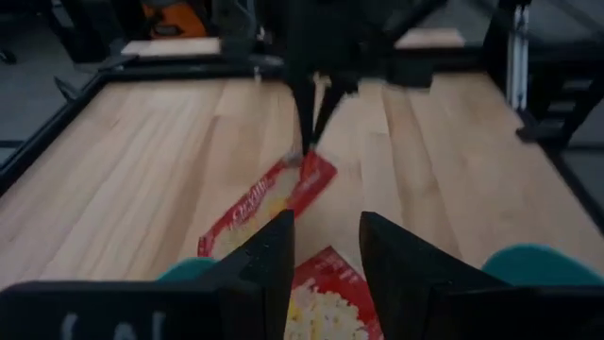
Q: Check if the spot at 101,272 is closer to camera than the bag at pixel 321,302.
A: no
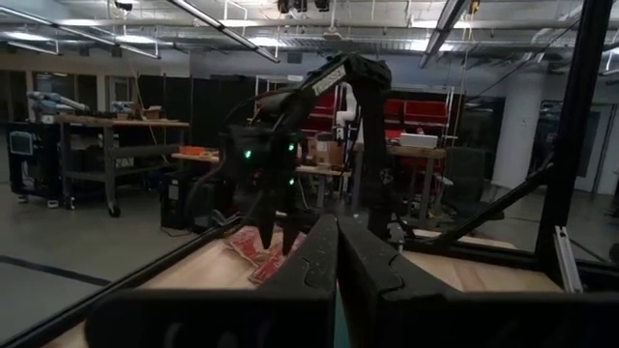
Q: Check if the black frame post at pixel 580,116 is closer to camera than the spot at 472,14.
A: yes
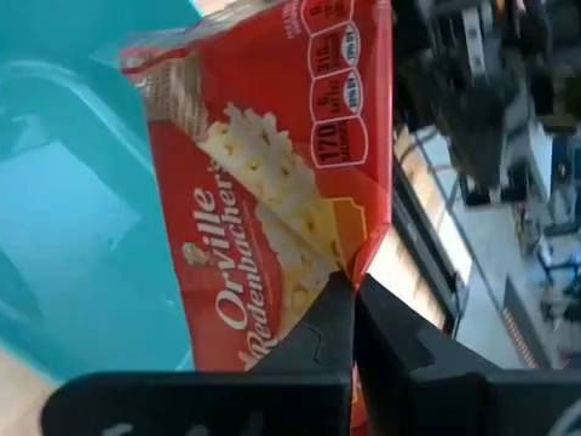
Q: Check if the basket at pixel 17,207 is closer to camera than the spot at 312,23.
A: no
